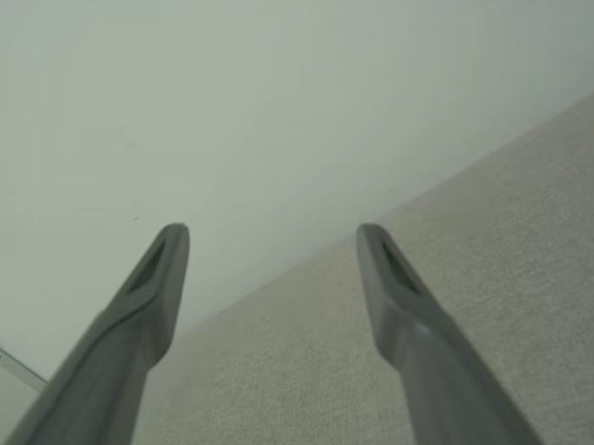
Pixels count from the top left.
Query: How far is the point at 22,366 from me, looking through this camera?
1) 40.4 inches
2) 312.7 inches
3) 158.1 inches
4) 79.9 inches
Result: 1
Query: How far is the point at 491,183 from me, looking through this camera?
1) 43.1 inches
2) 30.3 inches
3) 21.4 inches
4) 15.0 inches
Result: 4
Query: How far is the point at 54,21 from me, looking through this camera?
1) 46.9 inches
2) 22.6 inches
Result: 2
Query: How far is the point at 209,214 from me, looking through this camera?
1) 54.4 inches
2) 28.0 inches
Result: 2
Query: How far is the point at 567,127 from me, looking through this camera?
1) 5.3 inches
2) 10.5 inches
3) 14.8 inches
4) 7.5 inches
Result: 3
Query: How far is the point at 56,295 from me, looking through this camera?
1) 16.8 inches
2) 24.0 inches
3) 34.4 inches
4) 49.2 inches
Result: 3
